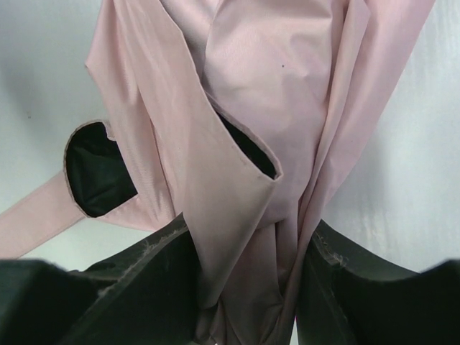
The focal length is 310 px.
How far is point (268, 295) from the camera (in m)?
0.10
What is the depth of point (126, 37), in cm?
10.1
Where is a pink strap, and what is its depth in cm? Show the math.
Location: (45, 213)
Edge pixels: (6, 211), (30, 250)
Size in pixels = sqrt((30 - 6)^2 + (250 - 211)^2) = 46 px
Real size: about 3.0 cm
Depth = focal length * real size / size in pixels = 310 * 3.0 / 46 = 20.2 cm
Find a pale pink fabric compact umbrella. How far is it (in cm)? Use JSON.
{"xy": [246, 84], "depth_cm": 8.0}
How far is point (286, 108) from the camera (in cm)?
8.0
